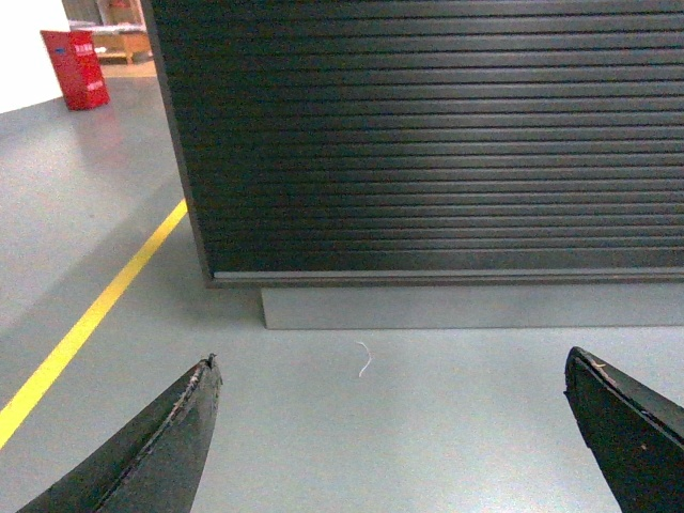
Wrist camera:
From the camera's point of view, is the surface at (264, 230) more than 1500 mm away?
No.
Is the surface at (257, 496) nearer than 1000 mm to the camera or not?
Yes.
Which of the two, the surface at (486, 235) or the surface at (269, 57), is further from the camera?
surface at (486, 235)
